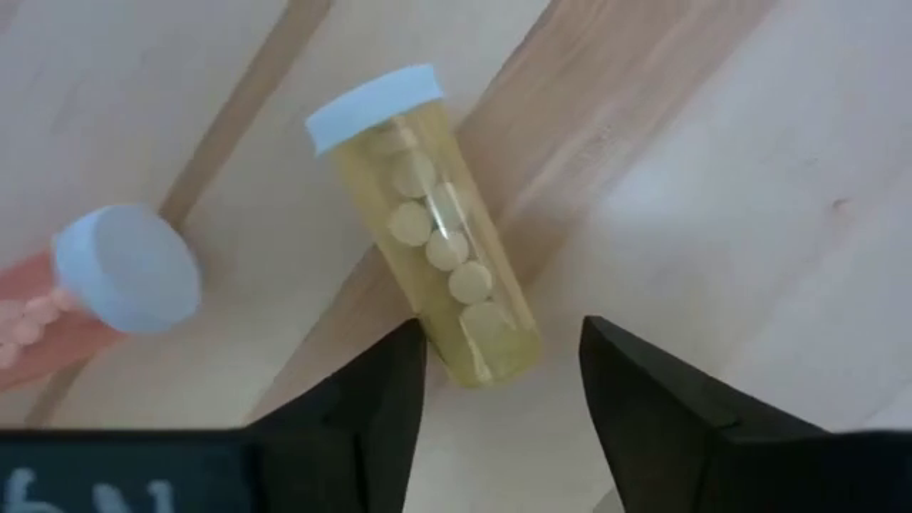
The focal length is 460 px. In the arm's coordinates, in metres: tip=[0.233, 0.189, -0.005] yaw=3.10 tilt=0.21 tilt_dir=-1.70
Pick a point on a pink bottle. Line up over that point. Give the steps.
Pink bottle: pixel (34, 321)
Going straight down, the gripper lands at: (507, 338)
Offset right in the image: about -0.105 m
Offset up in the image: about 0.005 m
Image right, in the arm's axes = (cos(yaw), sin(yaw)) = (cos(3.10), sin(3.10)) = (-0.999, 0.042)
Image up, in the arm's axes = (-sin(yaw), cos(yaw)) = (-0.042, -0.999)
Move = offset right * image right + offset up * image up = -0.105 * (-0.999, 0.042) + 0.005 * (-0.042, -0.999) = (0.105, -0.009) m
Target = tip + move = (0.233, 0.189) + (0.105, -0.009) = (0.338, 0.180) m
Distance to move = sqrt(0.105^2 + (-0.009)^2) = 0.105 m
Already lined up (within 0.02 m)? 0.105 >= 0.02, so no
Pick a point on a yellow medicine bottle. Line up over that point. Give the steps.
Yellow medicine bottle: pixel (426, 227)
Going straight down, the gripper lands at: (507, 338)
Offset right in the image: about -0.017 m
Offset up in the image: about 0.027 m
Image right, in the arm's axes = (cos(yaw), sin(yaw)) = (cos(3.10), sin(3.10)) = (-0.999, 0.042)
Image up, in the arm's axes = (-sin(yaw), cos(yaw)) = (-0.042, -0.999)
Move = offset right * image right + offset up * image up = -0.017 * (-0.999, 0.042) + 0.027 * (-0.042, -0.999) = (0.016, -0.028) m
Target = tip + move = (0.233, 0.189) + (0.016, -0.028) = (0.249, 0.161) m
Distance to move = sqrt(0.016^2 + (-0.028)^2) = 0.032 m
Already lined up (within 0.02 m)? 0.032 >= 0.02, so no
